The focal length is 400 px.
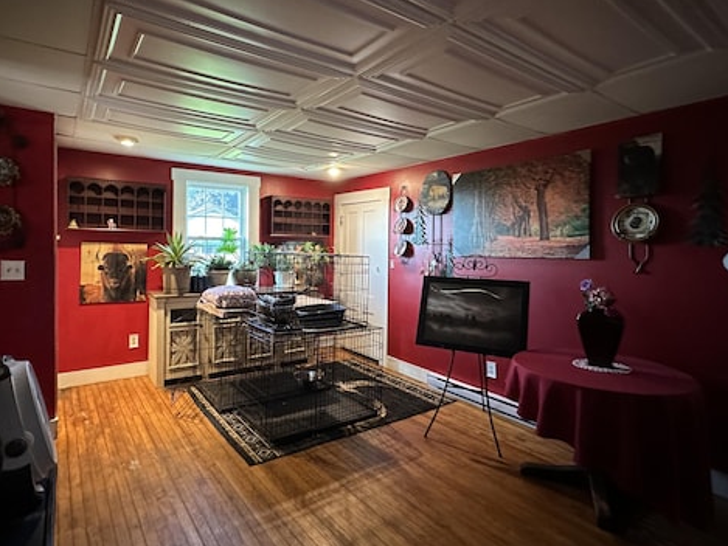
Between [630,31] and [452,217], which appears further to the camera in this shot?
[452,217]

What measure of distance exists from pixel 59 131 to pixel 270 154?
1.70 m

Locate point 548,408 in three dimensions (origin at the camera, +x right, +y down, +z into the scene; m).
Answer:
(0.91, 0.68, 2.17)

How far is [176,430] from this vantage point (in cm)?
281

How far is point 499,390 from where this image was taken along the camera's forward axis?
3.57 meters

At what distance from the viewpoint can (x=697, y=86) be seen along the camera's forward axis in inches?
89.5

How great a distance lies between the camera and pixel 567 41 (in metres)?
1.74

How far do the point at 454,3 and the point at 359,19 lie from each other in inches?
13.6

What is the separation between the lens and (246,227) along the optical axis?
14.7 ft

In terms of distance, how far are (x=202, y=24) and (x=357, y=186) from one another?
3517mm

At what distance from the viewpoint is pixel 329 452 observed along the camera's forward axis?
2.68 metres

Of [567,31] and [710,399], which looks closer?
[567,31]

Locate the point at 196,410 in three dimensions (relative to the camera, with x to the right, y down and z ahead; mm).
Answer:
(-1390, 1115, 3163)

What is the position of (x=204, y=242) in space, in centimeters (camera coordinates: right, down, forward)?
(-179, -34, 419)

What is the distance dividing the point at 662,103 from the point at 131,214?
4.22 m

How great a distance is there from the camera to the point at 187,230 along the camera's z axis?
160 inches

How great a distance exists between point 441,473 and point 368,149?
2576 mm

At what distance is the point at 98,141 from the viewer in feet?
10.3

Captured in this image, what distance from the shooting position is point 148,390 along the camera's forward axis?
351 centimetres

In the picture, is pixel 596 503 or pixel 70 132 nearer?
pixel 596 503

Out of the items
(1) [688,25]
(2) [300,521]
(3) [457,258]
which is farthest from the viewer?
(3) [457,258]

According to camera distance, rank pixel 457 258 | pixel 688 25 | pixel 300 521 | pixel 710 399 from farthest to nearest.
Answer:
pixel 457 258
pixel 710 399
pixel 300 521
pixel 688 25

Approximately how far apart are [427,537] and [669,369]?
5.15 ft
